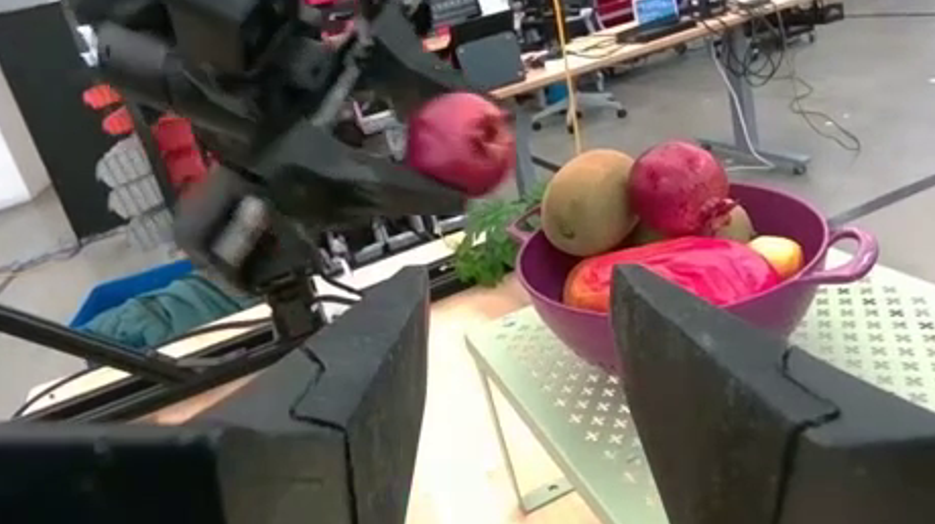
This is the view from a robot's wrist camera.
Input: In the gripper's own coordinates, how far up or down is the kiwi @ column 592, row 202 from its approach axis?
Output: down 78 millimeters
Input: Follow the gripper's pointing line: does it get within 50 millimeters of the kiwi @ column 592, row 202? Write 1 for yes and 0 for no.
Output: 0
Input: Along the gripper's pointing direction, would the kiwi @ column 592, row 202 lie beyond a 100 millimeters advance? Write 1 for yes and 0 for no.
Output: 1
